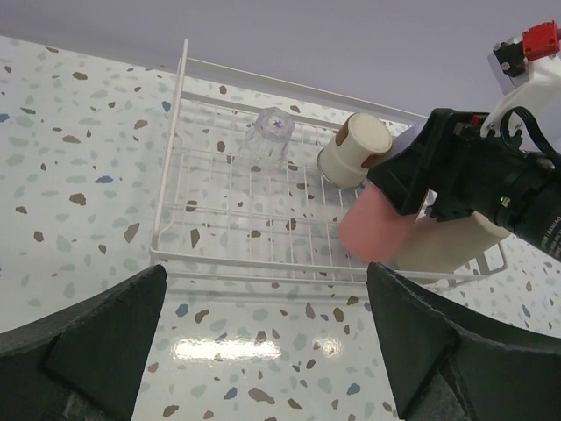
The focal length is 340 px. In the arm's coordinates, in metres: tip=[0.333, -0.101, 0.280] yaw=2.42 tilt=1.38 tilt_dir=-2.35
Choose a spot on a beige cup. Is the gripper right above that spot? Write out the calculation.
Beige cup: pixel (363, 139)
Where the gripper would land: (197, 356)
Error right in the image: about 0.159 m
Error up in the image: about 0.242 m
Image right, in the arm's axes = (cos(yaw), sin(yaw)) = (cos(2.42), sin(2.42)) = (-0.751, 0.661)
Image up, in the arm's axes = (-sin(yaw), cos(yaw)) = (-0.661, -0.751)
Move = error right * image right + error up * image up = 0.159 * (-0.751, 0.661) + 0.242 * (-0.661, -0.751) = (-0.279, -0.077) m
Target = tip + move = (0.333, -0.101) + (-0.279, -0.077) = (0.054, -0.178) m
Distance to move = sqrt((-0.279)^2 + (-0.077)^2) = 0.289 m
Lined up (within 0.02 m)? 0.289 >= 0.02, so no
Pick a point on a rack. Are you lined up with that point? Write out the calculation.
Rack: pixel (237, 219)
Where the gripper would land: (197, 356)
Error right in the image: about 0.030 m
Error up in the image: about 0.174 m
Image right, in the arm's axes = (cos(yaw), sin(yaw)) = (cos(2.42), sin(2.42)) = (-0.751, 0.661)
Image up, in the arm's axes = (-sin(yaw), cos(yaw)) = (-0.661, -0.751)
Move = error right * image right + error up * image up = 0.030 * (-0.751, 0.661) + 0.174 * (-0.661, -0.751) = (-0.138, -0.111) m
Target = tip + move = (0.333, -0.101) + (-0.138, -0.111) = (0.195, -0.212) m
Distance to move = sqrt((-0.138)^2 + (-0.111)^2) = 0.177 m
Lined up (within 0.02 m)? 0.177 >= 0.02, so no
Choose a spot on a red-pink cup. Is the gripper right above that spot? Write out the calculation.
Red-pink cup: pixel (372, 231)
Where the gripper would land: (197, 356)
Error right in the image: about 0.167 m
Error up in the image: about 0.124 m
Image right, in the arm's axes = (cos(yaw), sin(yaw)) = (cos(2.42), sin(2.42)) = (-0.751, 0.661)
Image up, in the arm's axes = (-sin(yaw), cos(yaw)) = (-0.661, -0.751)
Move = error right * image right + error up * image up = 0.167 * (-0.751, 0.661) + 0.124 * (-0.661, -0.751) = (-0.207, 0.017) m
Target = tip + move = (0.333, -0.101) + (-0.207, 0.017) = (0.126, -0.084) m
Distance to move = sqrt((-0.207)^2 + 0.017^2) = 0.208 m
Lined up (within 0.02 m)? 0.208 >= 0.02, so no
